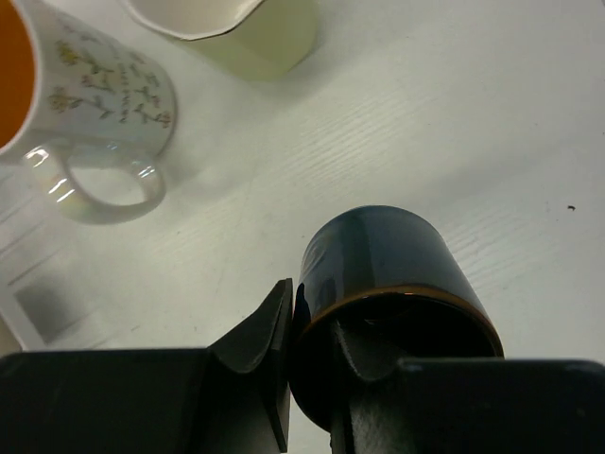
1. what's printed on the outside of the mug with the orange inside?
It has a floral print with stems and small flowers, plus some lettering.
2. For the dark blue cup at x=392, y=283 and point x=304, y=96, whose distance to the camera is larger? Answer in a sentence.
Checking the dark blue cup at x=392, y=283 against point x=304, y=96, the farther from the camera turns out to be point x=304, y=96.
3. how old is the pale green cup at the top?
Can't tell its age from a photo.
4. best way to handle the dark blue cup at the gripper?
Grip the wall near the rim with gentle force and lift it slowly so it doesn't slip or chip.
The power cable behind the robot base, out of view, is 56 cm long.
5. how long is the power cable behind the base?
The power cable is 56 cm long.
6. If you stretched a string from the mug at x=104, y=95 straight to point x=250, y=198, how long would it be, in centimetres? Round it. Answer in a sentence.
Between the mug at x=104, y=95 and point x=250, y=198, the distance is 11 centimeters.
